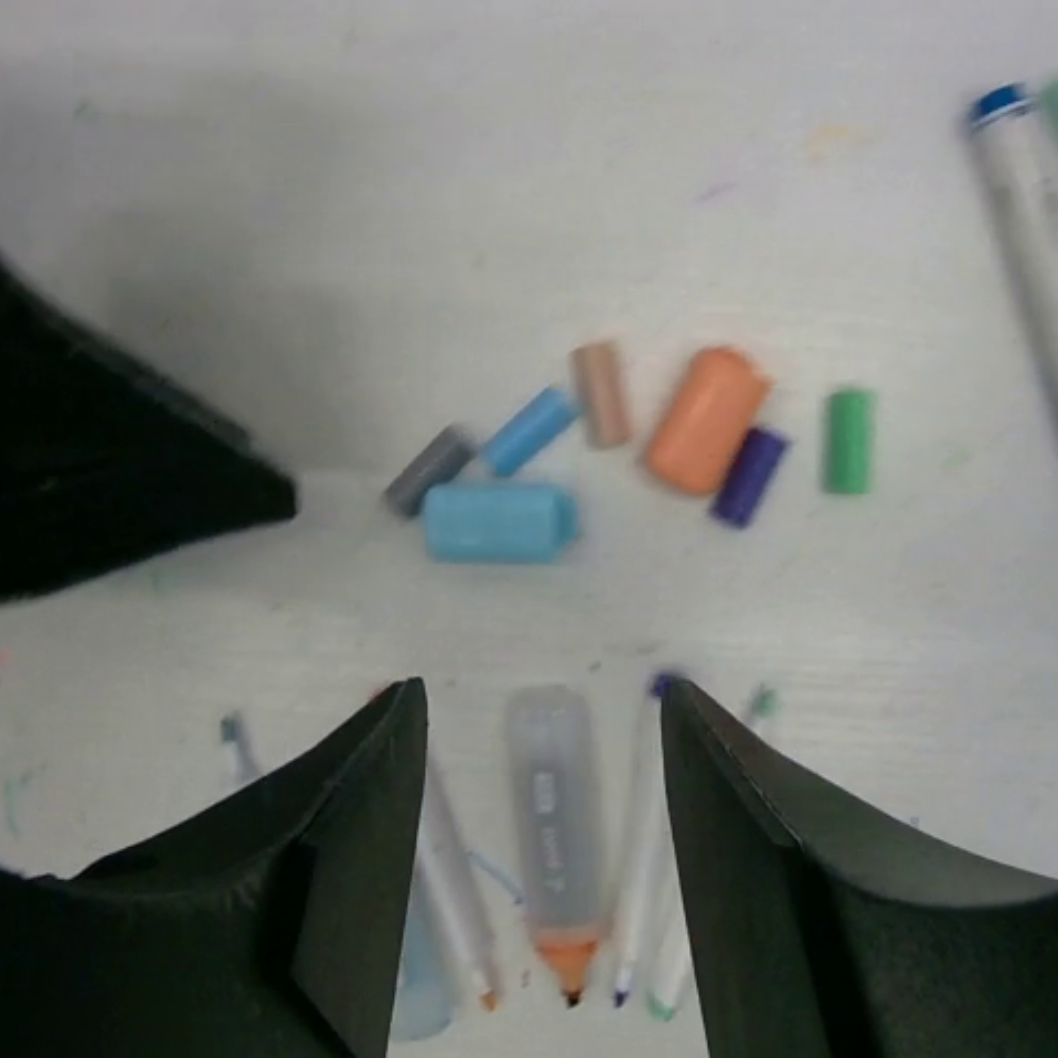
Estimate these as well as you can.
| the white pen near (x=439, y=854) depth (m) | 0.276 |
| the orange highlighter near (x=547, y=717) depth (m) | 0.270 |
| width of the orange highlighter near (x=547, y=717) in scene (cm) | 2.4 |
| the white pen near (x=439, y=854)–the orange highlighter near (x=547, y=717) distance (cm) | 5.7 |
